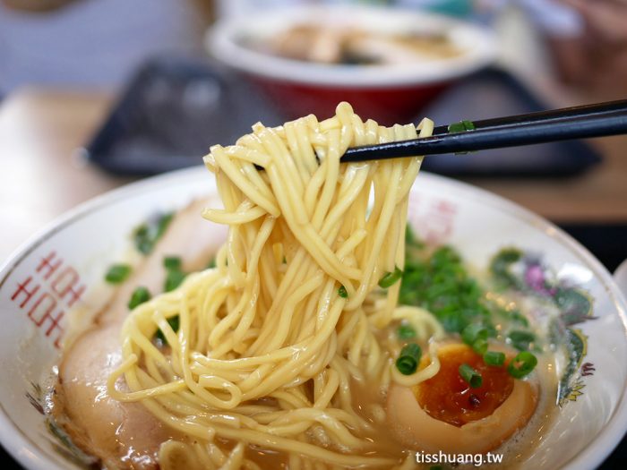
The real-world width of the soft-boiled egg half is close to 4.1 centimeters.
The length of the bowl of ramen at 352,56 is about 18.3 centimeters.
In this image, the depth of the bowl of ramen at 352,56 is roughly 50.3 centimeters.
